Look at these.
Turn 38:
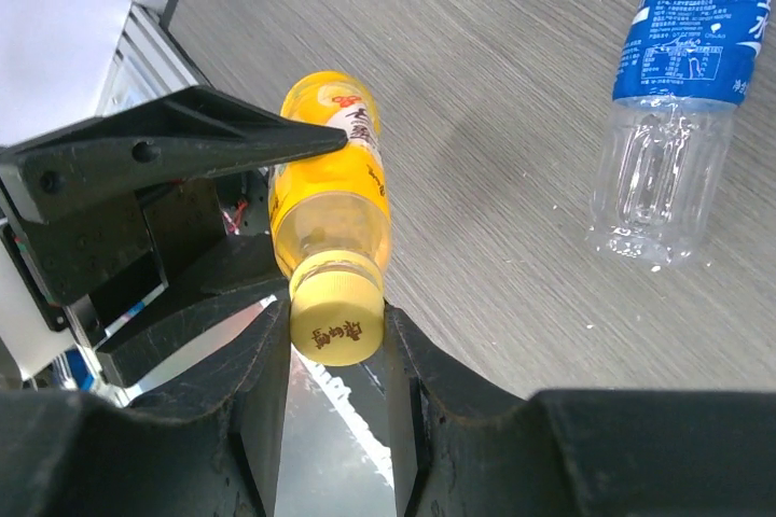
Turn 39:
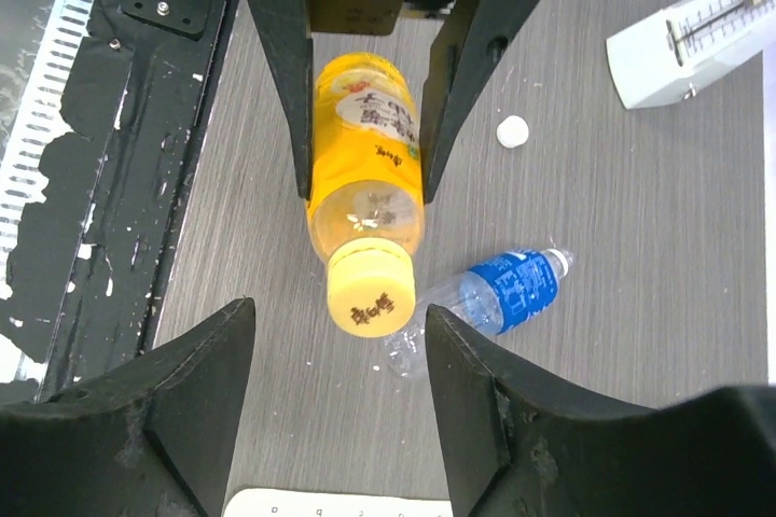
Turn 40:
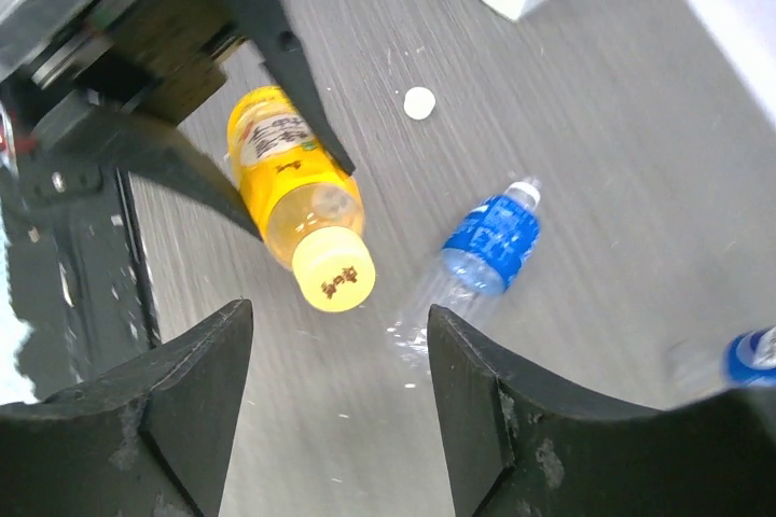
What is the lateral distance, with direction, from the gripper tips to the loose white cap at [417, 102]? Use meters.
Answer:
0.077 m to the right
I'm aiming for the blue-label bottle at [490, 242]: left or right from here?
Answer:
right
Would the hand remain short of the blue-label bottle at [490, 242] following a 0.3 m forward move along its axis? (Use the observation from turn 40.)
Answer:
no
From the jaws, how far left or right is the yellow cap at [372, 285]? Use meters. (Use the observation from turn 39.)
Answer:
0.011 m to the right
